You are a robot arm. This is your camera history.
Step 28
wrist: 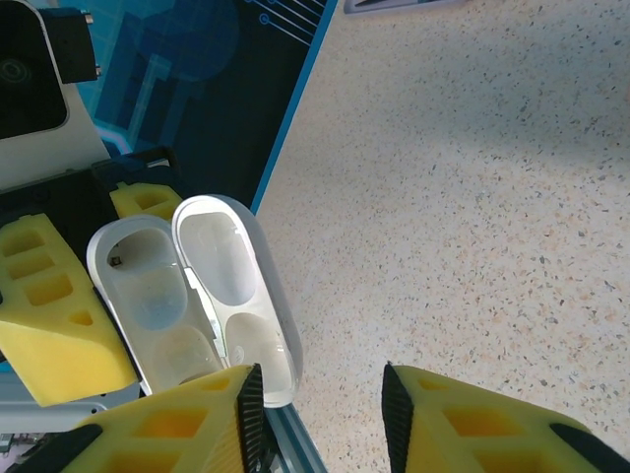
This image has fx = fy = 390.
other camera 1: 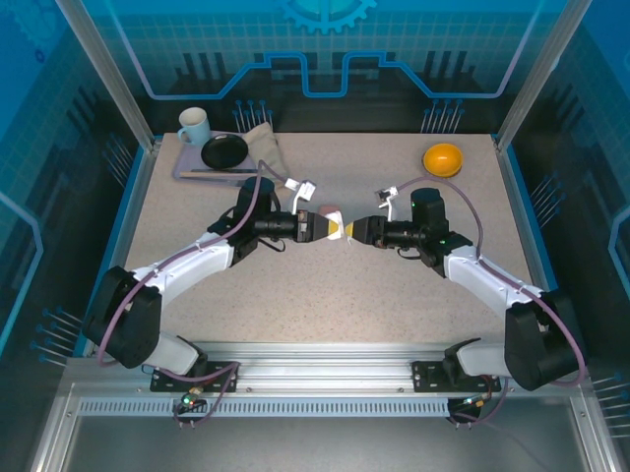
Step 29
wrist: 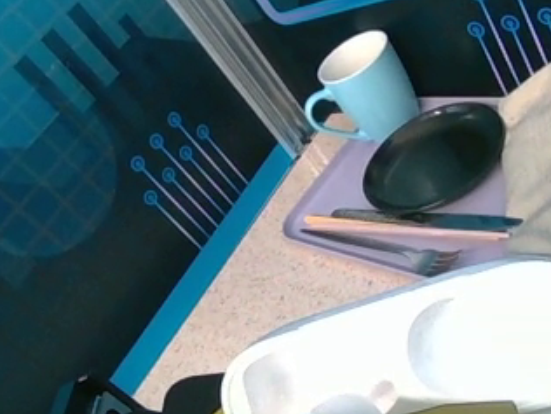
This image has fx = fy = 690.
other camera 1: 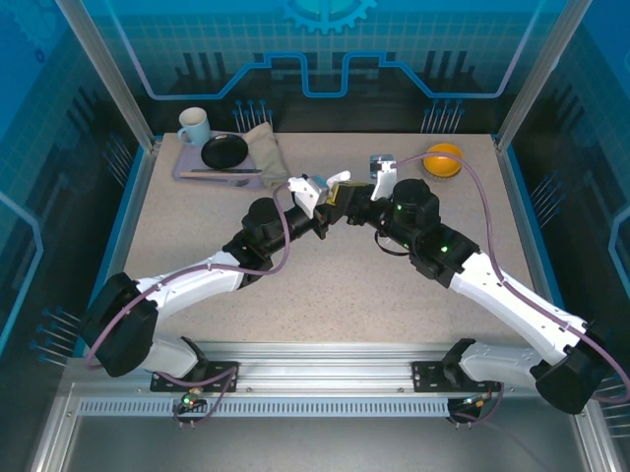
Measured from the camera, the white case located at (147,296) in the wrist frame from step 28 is 0.103 m away.
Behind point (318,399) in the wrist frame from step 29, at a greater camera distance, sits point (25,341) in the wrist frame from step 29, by 0.616 m.
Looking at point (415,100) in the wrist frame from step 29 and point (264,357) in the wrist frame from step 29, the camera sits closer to point (264,357) in the wrist frame from step 29.
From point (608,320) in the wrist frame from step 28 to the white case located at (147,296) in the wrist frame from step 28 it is 0.228 m.
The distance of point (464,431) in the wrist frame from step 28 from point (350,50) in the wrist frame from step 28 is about 0.582 m.
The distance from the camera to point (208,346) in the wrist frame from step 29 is 0.704 m.
